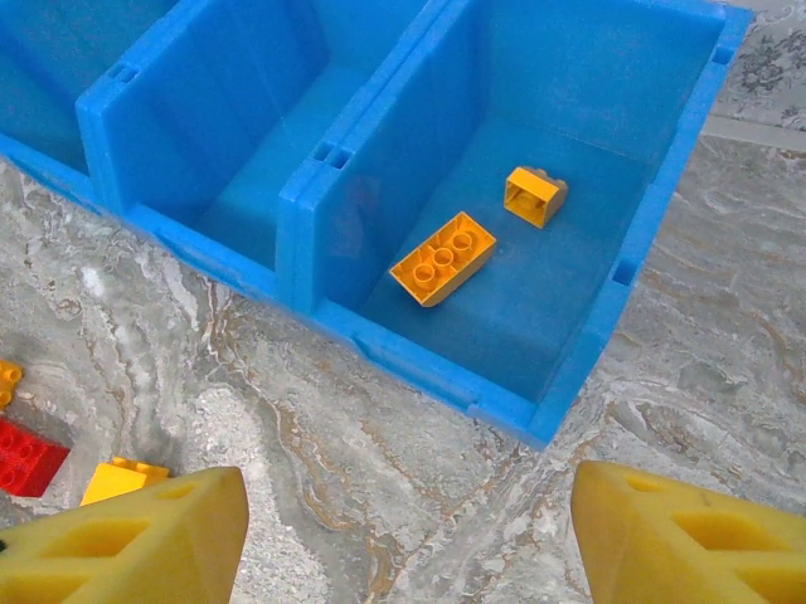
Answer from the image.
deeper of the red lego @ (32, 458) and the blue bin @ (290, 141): the blue bin
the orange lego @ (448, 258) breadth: 3.5 cm
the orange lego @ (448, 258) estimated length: 6.3 cm
